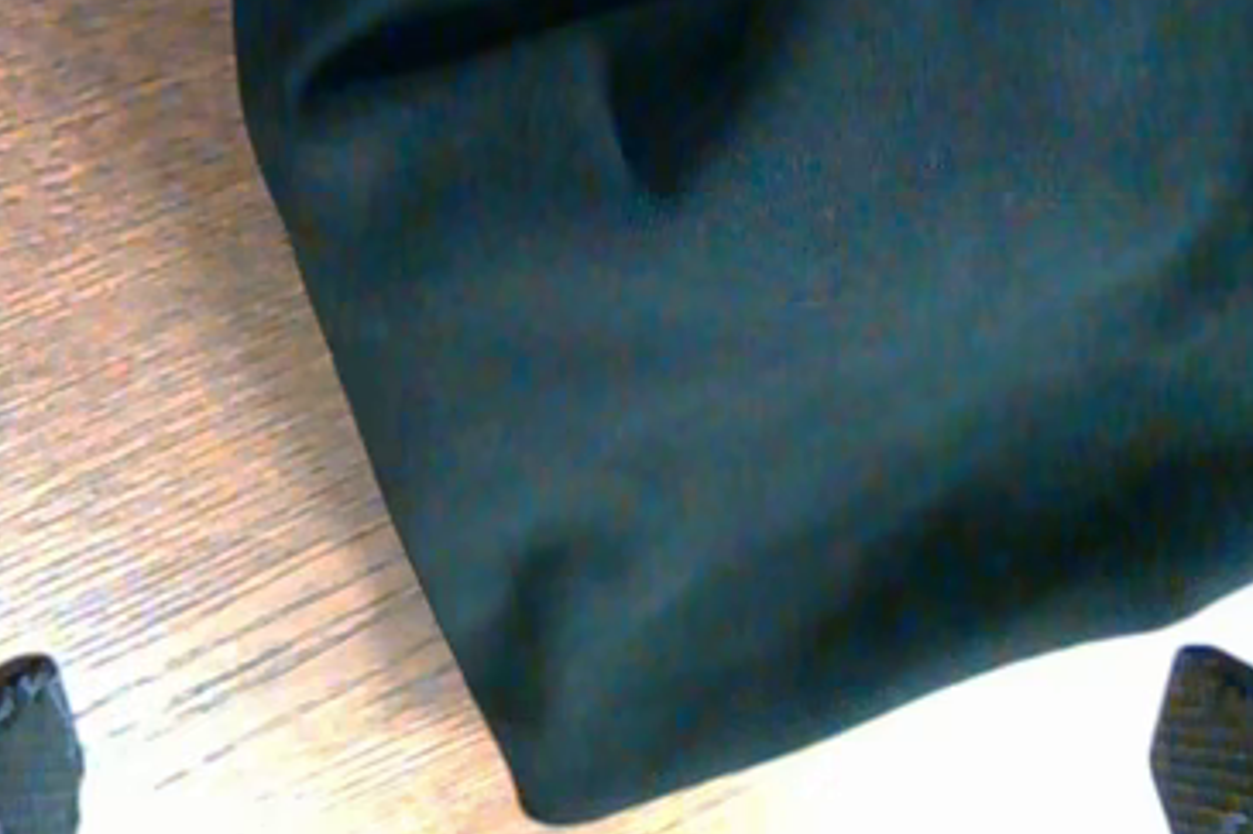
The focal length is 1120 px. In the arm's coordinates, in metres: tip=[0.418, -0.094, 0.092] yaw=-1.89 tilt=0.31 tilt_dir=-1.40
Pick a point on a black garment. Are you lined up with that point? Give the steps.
Black garment: at (907, 87)
Spot straight below the gripper: (479, 395)
Gap right in the picture ≈ 0.062 m
Gap up in the picture ≈ 0.044 m
Picture right, in the arm's axes = (cos(yaw), sin(yaw)) = (cos(-1.89), sin(-1.89)) = (-0.314, -0.949)
Picture up, in the arm's axes = (-sin(yaw), cos(yaw)) = (0.949, -0.314)
Move = gap right · picture right + gap up · picture up = 0.062 · (-0.314, -0.949) + 0.044 · (0.949, -0.314) = (0.022, -0.073) m
Target = tip + move = (0.418, -0.094) + (0.022, -0.073) = (0.440, -0.167) m
Length of the move = √(0.022² + (-0.073)²) = 0.076 m
Lined up (within 0.02 m)? 0.076 ≥ 0.02, so no
